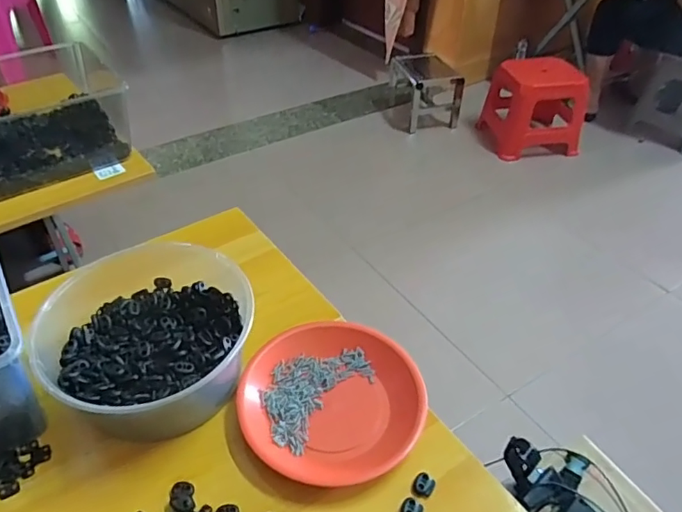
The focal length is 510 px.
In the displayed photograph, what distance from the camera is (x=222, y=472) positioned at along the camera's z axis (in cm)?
50.4

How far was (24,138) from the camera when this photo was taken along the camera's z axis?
3.381ft

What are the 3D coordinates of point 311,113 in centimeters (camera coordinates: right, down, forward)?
(-13.5, -64.9, 232.9)

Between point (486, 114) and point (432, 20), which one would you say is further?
point (432, 20)

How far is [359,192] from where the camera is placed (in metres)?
2.114

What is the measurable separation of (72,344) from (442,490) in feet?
1.366

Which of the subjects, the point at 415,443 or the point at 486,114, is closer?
the point at 415,443

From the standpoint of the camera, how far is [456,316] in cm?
169.2

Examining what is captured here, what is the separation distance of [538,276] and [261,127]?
1.313m

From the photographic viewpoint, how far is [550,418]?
149.4 centimetres

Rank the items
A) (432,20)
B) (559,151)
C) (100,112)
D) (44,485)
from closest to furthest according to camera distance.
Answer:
1. (44,485)
2. (100,112)
3. (559,151)
4. (432,20)

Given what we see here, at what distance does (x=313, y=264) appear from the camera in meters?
1.713

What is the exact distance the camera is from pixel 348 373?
1.944 feet

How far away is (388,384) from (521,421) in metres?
0.721

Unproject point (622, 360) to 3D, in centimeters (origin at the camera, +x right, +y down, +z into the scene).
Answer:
(70.3, 26.0, 133.5)

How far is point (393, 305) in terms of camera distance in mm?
1498

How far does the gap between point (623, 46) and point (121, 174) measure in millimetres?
2229

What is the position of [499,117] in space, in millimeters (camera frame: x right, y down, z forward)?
(601, -529, 2001)

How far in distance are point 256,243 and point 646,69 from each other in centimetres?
216.7

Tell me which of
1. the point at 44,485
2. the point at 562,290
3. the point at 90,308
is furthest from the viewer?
the point at 562,290

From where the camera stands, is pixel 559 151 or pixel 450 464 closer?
pixel 450 464

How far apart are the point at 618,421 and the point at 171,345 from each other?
123.9 cm

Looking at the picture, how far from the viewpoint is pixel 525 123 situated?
1949 millimetres
